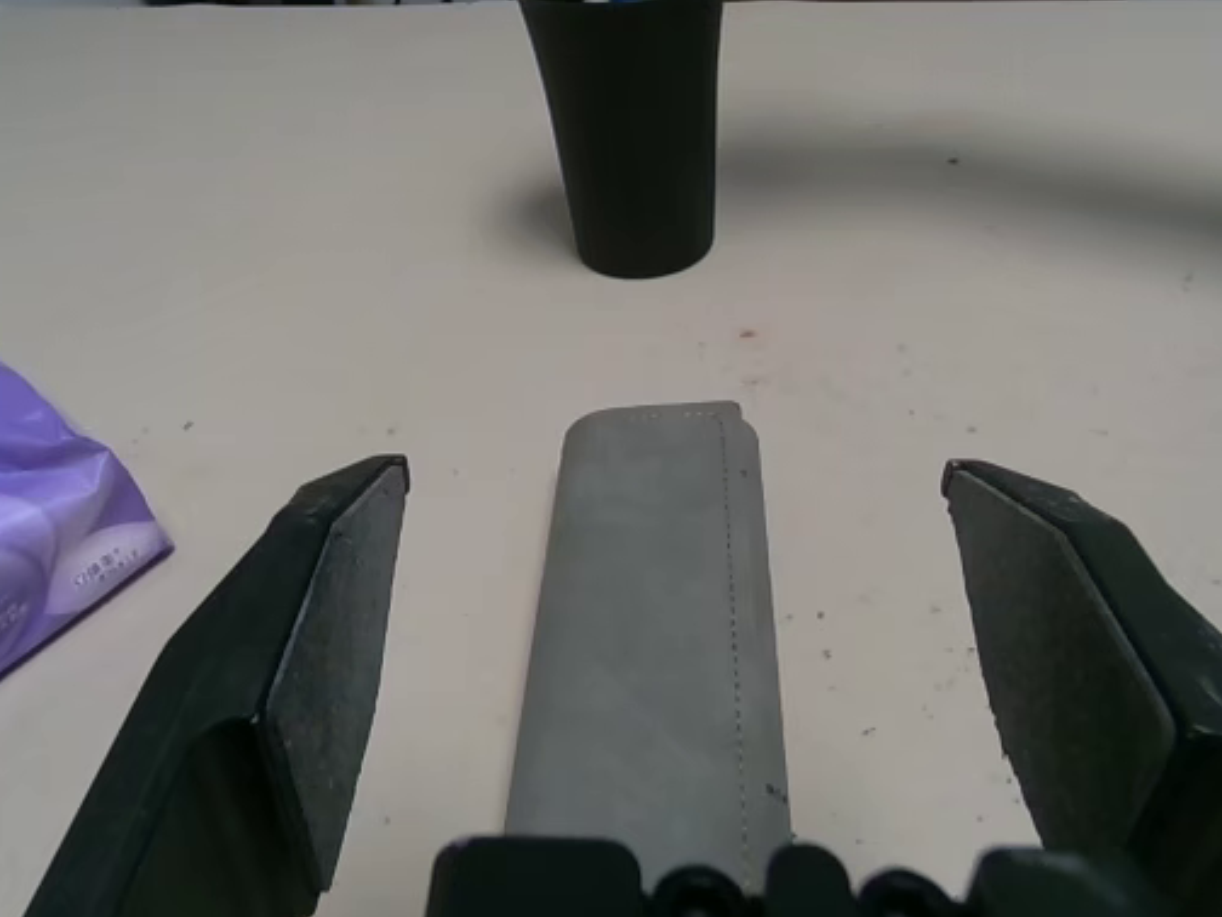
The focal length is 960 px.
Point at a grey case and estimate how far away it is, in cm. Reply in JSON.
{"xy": [651, 721], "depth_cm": 20.1}
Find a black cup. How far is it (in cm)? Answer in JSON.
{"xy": [629, 66], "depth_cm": 33.2}
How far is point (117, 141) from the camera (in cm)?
61.1
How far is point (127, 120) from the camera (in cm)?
64.5
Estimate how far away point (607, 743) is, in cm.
19.8
